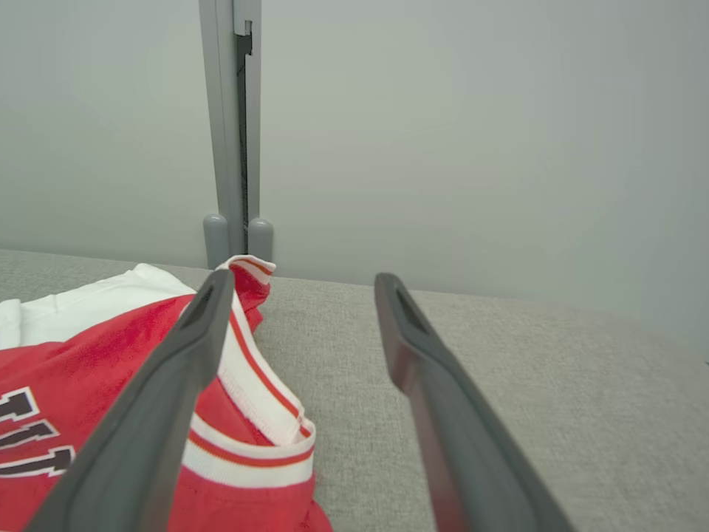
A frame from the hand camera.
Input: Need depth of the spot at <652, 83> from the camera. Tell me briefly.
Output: 43.3 cm.
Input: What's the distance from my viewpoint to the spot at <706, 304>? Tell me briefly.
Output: 66.9 cm, roughly.
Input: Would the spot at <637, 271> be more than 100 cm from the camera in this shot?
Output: no
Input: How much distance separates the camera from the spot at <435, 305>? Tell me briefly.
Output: Its depth is about 31.0 cm.
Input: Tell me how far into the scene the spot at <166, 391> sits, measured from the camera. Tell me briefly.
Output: That's 6.6 cm.
